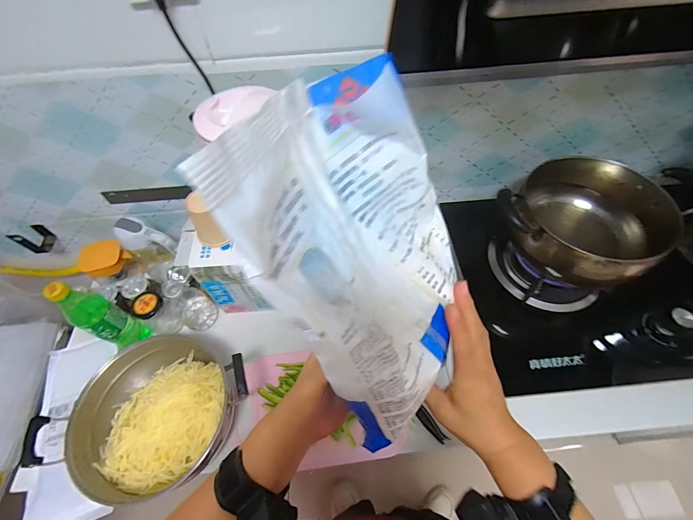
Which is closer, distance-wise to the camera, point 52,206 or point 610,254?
point 610,254

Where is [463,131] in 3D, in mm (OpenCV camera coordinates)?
(221, -243, 609)

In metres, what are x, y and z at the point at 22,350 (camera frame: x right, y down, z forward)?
(-0.715, 0.198, 0.706)

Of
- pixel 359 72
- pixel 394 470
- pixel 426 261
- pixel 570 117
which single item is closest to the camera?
pixel 359 72

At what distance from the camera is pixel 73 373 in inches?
26.20

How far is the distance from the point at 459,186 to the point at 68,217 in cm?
87.8

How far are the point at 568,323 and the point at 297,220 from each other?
82.3 cm

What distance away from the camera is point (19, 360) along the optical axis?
2.277 ft

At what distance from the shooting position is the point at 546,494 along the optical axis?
28.2 centimetres

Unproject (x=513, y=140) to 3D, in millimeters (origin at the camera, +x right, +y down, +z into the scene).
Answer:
(328, -235, 632)

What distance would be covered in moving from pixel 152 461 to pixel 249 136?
1.970ft

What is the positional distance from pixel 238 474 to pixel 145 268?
2.104ft

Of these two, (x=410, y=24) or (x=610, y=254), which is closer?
(x=610, y=254)

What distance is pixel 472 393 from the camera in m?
0.300

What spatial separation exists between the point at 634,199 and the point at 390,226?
0.560 metres

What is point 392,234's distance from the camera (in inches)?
10.94

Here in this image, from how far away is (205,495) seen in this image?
0.296 m

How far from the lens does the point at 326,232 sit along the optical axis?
0.727ft

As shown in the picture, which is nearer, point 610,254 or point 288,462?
point 288,462

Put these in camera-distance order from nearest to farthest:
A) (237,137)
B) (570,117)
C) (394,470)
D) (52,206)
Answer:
(237,137) < (570,117) < (52,206) < (394,470)

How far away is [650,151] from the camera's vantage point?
690 millimetres

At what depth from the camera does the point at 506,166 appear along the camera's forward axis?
68.8 cm

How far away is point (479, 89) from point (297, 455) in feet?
1.944
